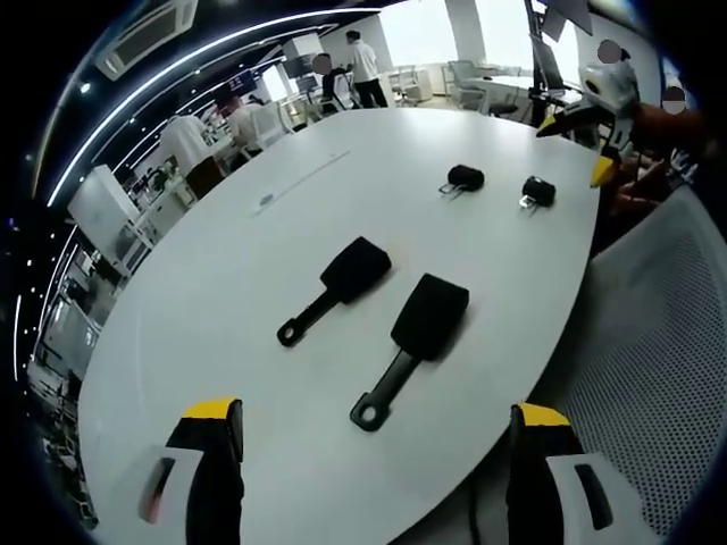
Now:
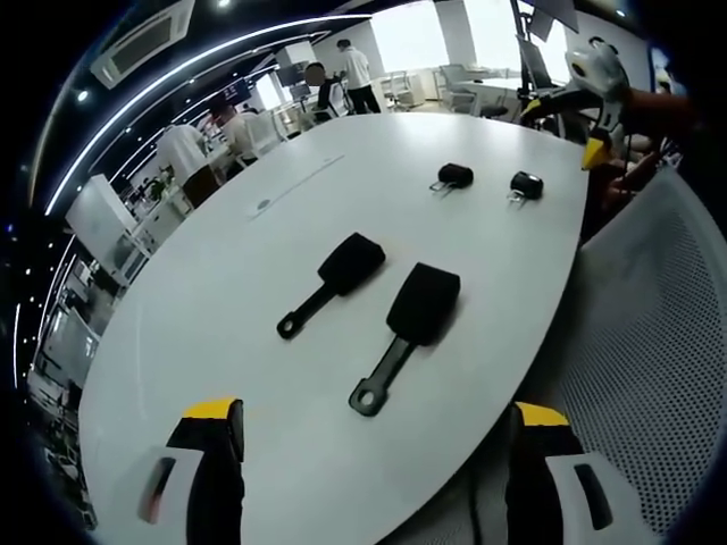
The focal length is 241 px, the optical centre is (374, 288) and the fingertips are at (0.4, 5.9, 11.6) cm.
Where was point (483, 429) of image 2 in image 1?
[485, 445]
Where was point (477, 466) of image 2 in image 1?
[478, 480]
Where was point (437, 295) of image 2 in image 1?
[444, 309]
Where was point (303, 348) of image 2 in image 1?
[305, 356]
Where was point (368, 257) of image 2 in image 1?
[374, 264]
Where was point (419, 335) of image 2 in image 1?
[424, 350]
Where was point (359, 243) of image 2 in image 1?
[364, 249]
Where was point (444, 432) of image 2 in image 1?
[446, 447]
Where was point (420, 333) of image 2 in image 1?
[425, 347]
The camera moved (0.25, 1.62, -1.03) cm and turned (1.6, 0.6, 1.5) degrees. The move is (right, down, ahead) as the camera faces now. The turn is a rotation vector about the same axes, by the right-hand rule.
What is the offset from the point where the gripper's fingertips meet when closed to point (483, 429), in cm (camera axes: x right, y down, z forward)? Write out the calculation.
In image 1: (485, 445)
Lens distortion: too large to triangulate
Estimated depth: about 16.0 cm
Right of the camera: about 9.0 cm
Down from the camera: about 11.6 cm
Offset = (right, down, depth) - fingertips = (9.0, 11.6, 16.0) - (0.4, 5.9, 11.6) = (8.6, 5.7, 4.4) cm
Would closing now pinch that exact spot? no
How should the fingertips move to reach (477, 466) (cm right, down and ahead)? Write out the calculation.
In image 1: (478, 480)
Lens distortion: too large to triangulate
Estimated depth: about 14.7 cm
Right of the camera: about 8.6 cm
Down from the camera: about 14.7 cm
Offset = (right, down, depth) - fingertips = (8.6, 14.7, 14.7) - (0.4, 5.9, 11.6) = (8.2, 8.8, 3.1) cm
Would closing now pinch that exact spot? no
